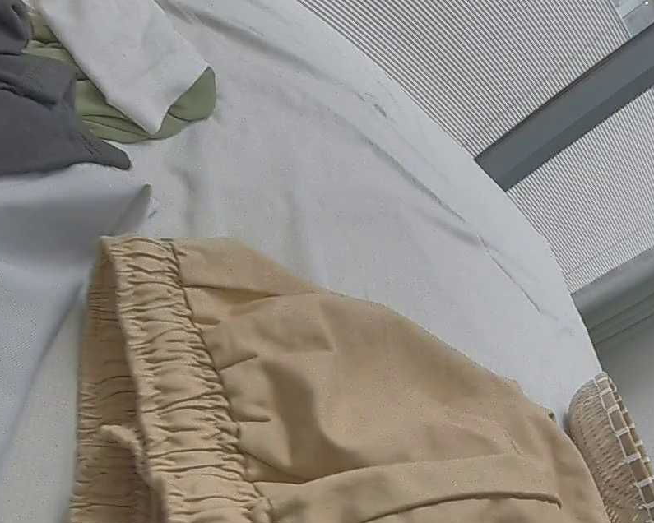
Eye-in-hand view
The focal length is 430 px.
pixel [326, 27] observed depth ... 978 mm
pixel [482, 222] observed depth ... 802 mm
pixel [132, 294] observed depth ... 150 mm
